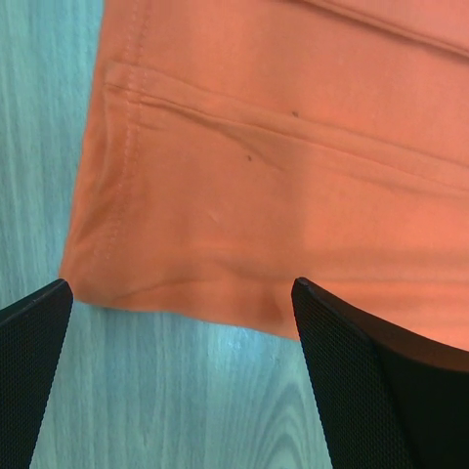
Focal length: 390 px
Is it a move to the right to line the TCP up with the orange t-shirt at (275,142)? Reply YES or NO.
YES

How far forward must the end effector still travel before its fingertips draw level with the orange t-shirt at (275,142)? [cm] Just the number.
5.8

